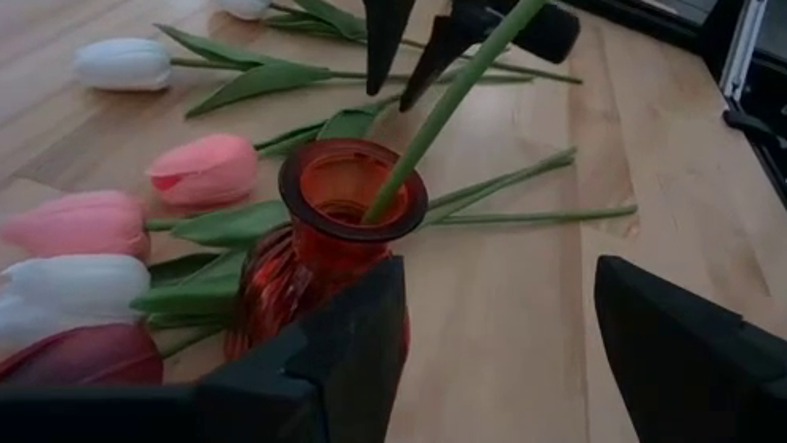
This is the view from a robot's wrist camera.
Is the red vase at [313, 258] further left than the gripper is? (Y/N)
Y
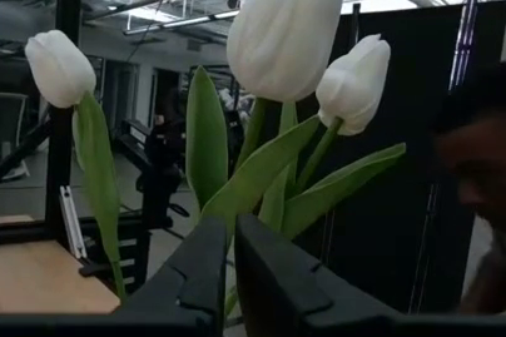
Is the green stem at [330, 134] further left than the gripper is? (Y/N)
N
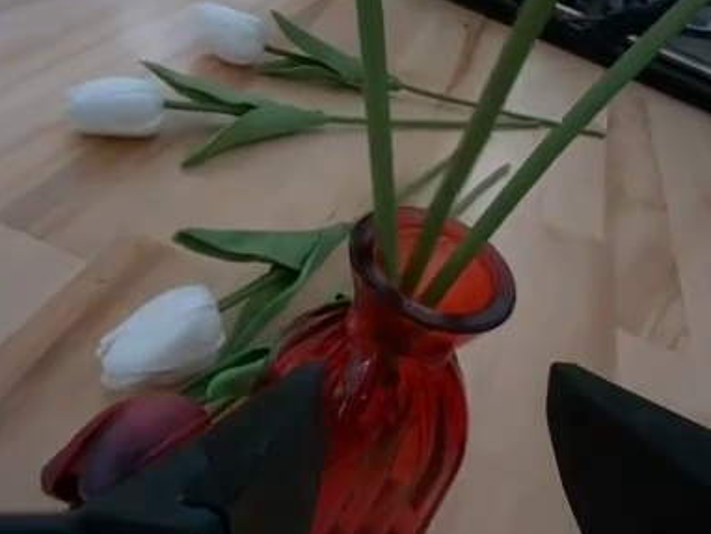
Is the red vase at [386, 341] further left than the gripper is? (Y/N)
Y
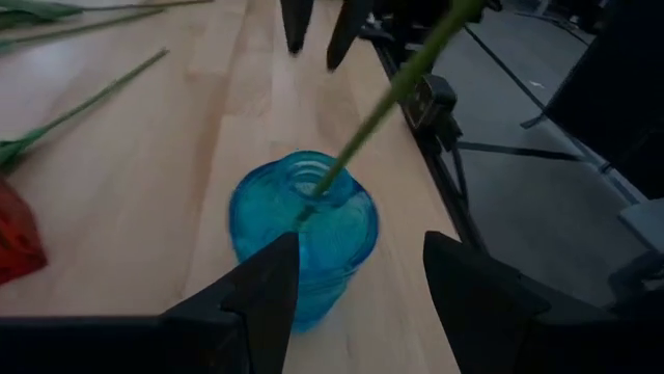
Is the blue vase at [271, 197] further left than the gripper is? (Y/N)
Y
